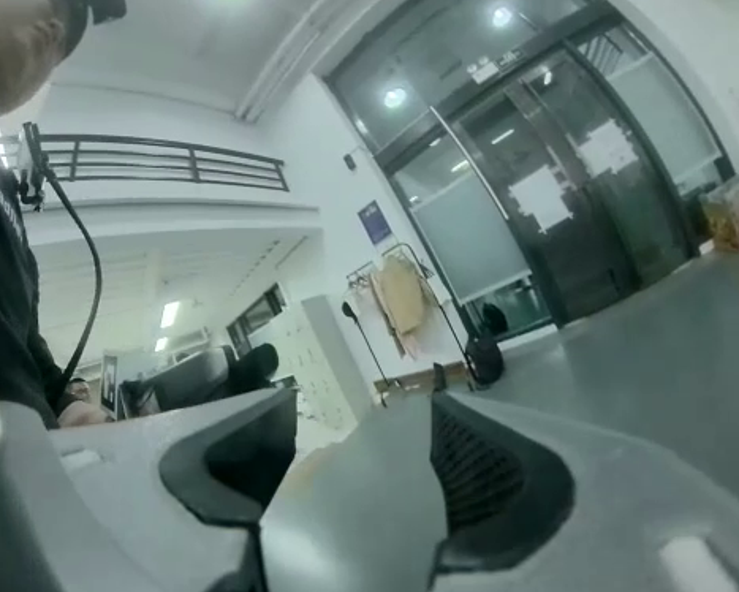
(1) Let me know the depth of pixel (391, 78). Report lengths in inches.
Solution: 85 in
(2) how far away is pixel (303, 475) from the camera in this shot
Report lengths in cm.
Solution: 178 cm
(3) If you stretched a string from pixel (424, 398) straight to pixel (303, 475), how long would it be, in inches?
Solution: 51 in
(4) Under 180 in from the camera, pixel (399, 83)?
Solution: Yes
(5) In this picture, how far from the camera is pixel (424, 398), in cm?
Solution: 223 cm
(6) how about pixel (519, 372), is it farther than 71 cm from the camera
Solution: Yes
